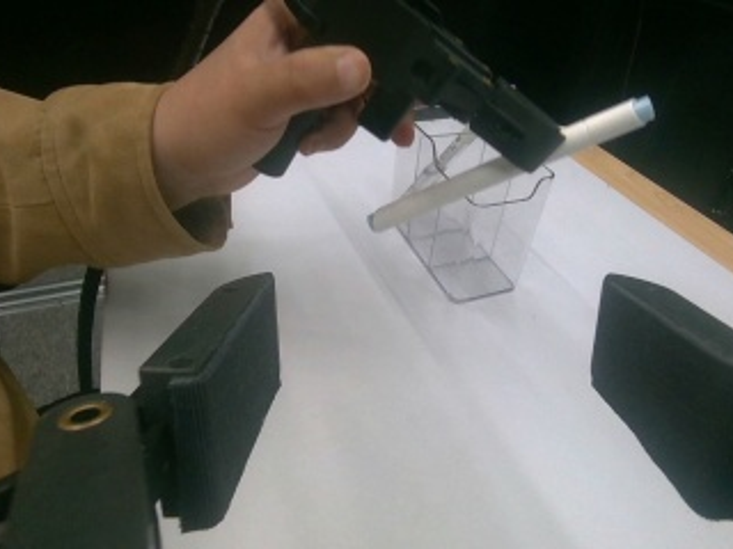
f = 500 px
What's farther from the viewpoint: point x=85, y=191 or point x=21, y=364?
Answer: point x=21, y=364
Depth estimate for point x=596, y=191, please. [centimeters] A rough figure will do. Leave out the unit.
Answer: 53
What's the distance to point x=62, y=325 from the camera position (centimeters)? A rough figure will do. Leave out the unit.
Answer: 130
Estimate how far from the lens point x=500, y=131 is. [centimeters] A rough figure will do. Leave out the unit.
Answer: 22
How much distance separates the camera from point x=120, y=328 (centimeters)? A rough figure will do. Leave out the unit.
Answer: 33
Is distance camera to point x=266, y=101 smaller than 12 centimeters?
Answer: no
How distant is point x=596, y=191 from point x=85, y=191 (centimeters)? A rough figure will do. Leave out the unit.
Answer: 48
